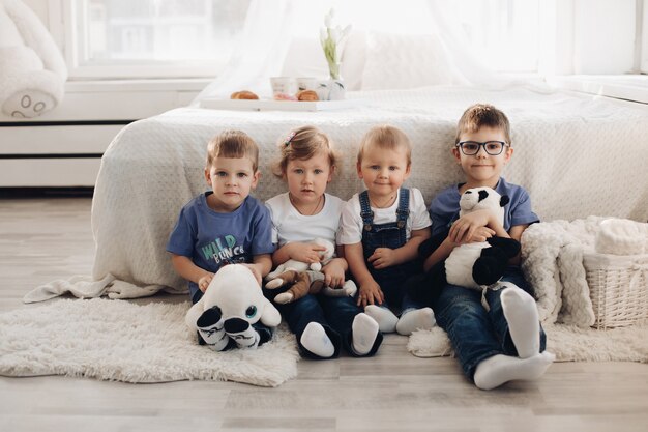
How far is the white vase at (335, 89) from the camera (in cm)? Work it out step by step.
Edges: (336, 79), (336, 100)
True size ≈ 8.8 cm
Size in the image = 100 - 79 = 21 px
Focal length ≈ 790 px
Depth = focal length · true size / size in the image = 790 · 8.8 / 21 = 331.0 cm
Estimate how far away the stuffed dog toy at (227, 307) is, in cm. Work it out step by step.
Edges: (218, 270), (266, 342)
True size ≈ 21.7 cm
Size in the image = √((266 - 218)² + (342 - 270)²) = 87 px
Depth = focal length · true size / size in the image = 790 · 21.7 / 87 = 197.0 cm
